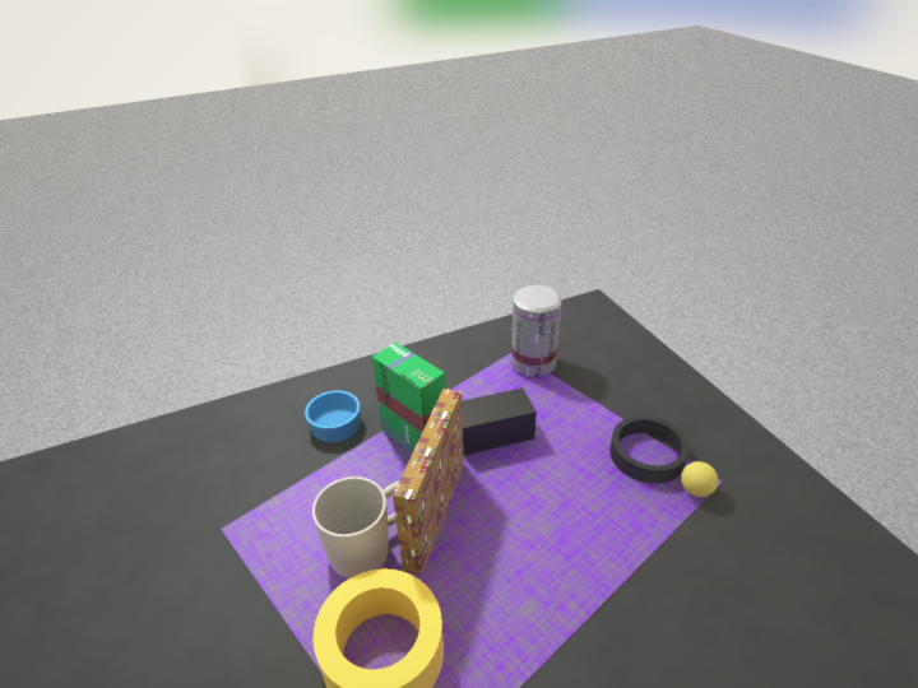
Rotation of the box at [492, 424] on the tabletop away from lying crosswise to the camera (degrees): 16
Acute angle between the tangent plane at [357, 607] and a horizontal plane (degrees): 90
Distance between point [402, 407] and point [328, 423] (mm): 133
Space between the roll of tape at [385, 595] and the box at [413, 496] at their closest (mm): 28
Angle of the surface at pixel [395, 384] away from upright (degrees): 0
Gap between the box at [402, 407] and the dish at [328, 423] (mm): 28
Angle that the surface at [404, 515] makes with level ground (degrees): 90
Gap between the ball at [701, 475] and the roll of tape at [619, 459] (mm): 6
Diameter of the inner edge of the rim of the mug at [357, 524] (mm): 69
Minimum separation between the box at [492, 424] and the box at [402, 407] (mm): 13
